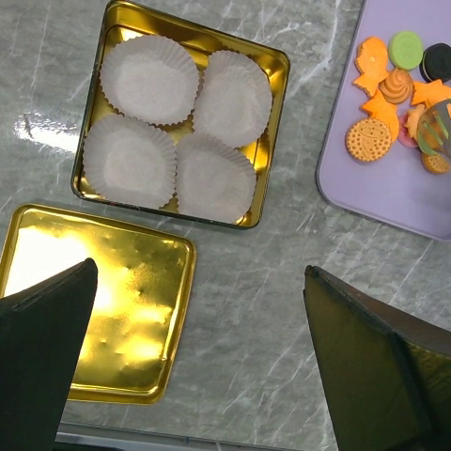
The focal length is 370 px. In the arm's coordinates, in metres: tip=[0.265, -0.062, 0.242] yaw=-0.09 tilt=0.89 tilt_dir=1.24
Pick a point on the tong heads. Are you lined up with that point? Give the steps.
Tong heads: at (450, 132)
Going straight down, the gripper lands at: (144, 239)
Error right in the image ≈ 0.287 m
Error up in the image ≈ 0.110 m
Image right, in the arm's axes = (cos(yaw), sin(yaw)) = (cos(-0.09), sin(-0.09)) = (0.996, -0.090)
Image up, in the arm's axes = (-sin(yaw), cos(yaw)) = (0.090, 0.996)
Move = error right × image right + error up × image up = 0.287 × (0.996, -0.090) + 0.110 × (0.090, 0.996) = (0.296, 0.084) m
Goal = tip + move = (0.265, -0.062) + (0.296, 0.084) = (0.561, 0.022) m
Distance to move = √(0.296² + 0.084²) = 0.308 m
Lined up (within 0.02 m)? 0.308 ≥ 0.02, so no
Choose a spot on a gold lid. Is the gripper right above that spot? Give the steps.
Gold lid: at (132, 315)
Going straight down, the gripper lands at: (144, 239)
Error right in the image ≈ -0.011 m
Error up in the image ≈ -0.076 m
Image right, in the arm's axes = (cos(yaw), sin(yaw)) = (cos(-0.09), sin(-0.09)) = (0.996, -0.090)
Image up, in the arm's axes = (-sin(yaw), cos(yaw)) = (0.090, 0.996)
Move = error right × image right + error up × image up = -0.011 × (0.996, -0.090) + (-0.076) × (0.090, 0.996) = (-0.018, -0.075) m
Goal = tip + move = (0.265, -0.062) + (-0.018, -0.075) = (0.247, -0.137) m
Distance to move = √((-0.018)² + (-0.075)²) = 0.077 m
Lined up (within 0.02 m)? 0.077 ≥ 0.02, so no
